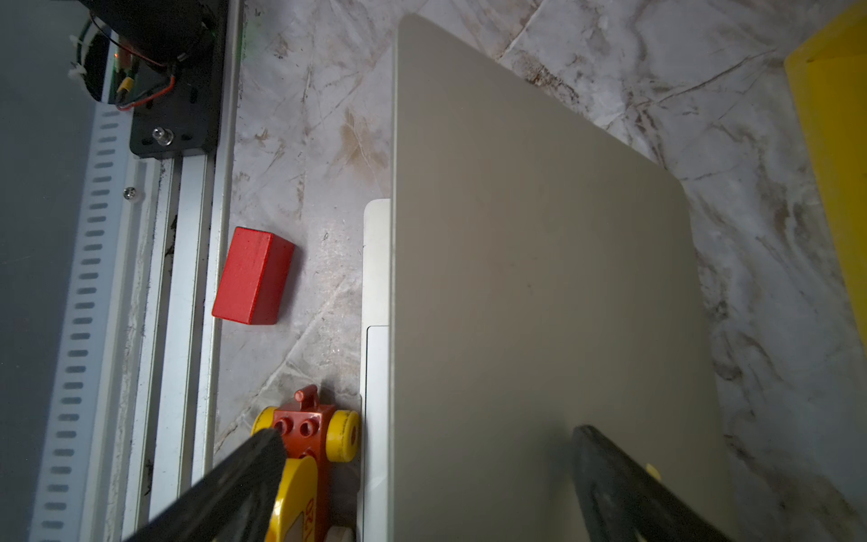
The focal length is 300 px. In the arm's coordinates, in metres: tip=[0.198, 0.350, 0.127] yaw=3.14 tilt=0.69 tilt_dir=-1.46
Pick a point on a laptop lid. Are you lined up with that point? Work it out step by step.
Laptop lid: pixel (540, 282)
Going straight down, the gripper lands at: (429, 442)
Gap right in the image ≈ 0.038 m
Gap up in the image ≈ 0.047 m
Image right, in the arm's axes = (cos(yaw), sin(yaw)) = (cos(3.14), sin(3.14)) = (-1.000, 0.002)
Image up, in the arm's axes = (-sin(yaw), cos(yaw)) = (-0.002, -1.000)
Move = gap right · image right + gap up · image up = 0.038 · (-1.000, 0.002) + 0.047 · (-0.002, -1.000) = (-0.038, -0.047) m
Goal = tip + move = (0.198, 0.350) + (-0.038, -0.047) = (0.160, 0.303) m
Distance to move = √((-0.038)² + (-0.047)²) = 0.060 m
Lined up (within 0.02 m)? 0.060 ≥ 0.02, so no
